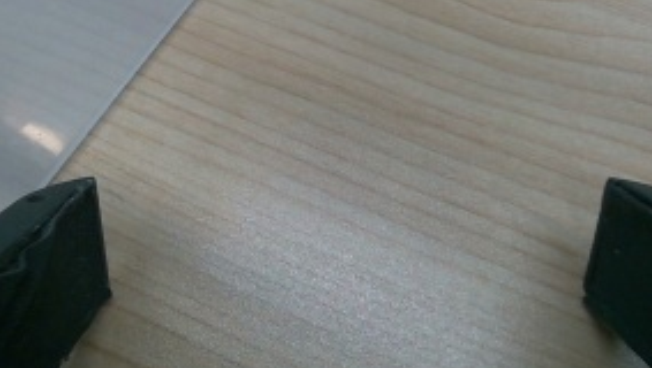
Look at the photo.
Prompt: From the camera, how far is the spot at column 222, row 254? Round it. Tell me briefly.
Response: Depth: 10 centimeters.

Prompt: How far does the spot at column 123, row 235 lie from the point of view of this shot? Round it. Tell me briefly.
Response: The camera is 10 centimeters from the spot at column 123, row 235.

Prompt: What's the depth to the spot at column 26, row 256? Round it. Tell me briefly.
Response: I'd estimate 6 centimeters.

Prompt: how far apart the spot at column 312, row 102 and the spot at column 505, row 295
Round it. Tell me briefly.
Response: My estimate is 6 centimeters.

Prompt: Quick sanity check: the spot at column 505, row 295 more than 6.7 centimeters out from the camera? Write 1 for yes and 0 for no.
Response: 1

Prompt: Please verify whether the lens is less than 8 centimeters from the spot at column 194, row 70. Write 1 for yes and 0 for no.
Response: 0

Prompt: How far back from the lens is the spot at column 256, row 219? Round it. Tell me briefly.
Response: It's about 11 centimeters away.

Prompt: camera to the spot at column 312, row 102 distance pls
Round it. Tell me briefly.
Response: Estimated at 12 centimeters.

